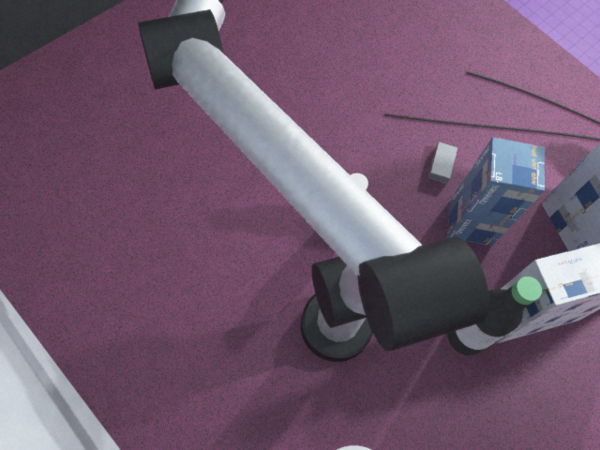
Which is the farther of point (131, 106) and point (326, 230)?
point (131, 106)

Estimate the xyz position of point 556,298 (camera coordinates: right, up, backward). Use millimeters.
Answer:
(316, -91, -769)

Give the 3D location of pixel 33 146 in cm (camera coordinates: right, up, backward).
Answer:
(-43.8, 12.9, -102.4)

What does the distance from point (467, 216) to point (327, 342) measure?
28.2 cm

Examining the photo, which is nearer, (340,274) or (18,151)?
(340,274)

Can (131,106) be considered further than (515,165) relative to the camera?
Yes

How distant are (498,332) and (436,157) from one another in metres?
0.349

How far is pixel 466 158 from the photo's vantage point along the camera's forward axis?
1081 mm

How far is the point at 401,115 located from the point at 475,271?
62.3cm

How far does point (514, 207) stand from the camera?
89.0cm

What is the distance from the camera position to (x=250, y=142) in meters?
0.650

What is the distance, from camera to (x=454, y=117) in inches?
43.86

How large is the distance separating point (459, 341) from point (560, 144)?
1.429 ft

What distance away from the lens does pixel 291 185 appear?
24.17 inches

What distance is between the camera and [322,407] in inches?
35.08

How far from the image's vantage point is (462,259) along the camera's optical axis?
52.8 centimetres

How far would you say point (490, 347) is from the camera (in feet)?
3.105
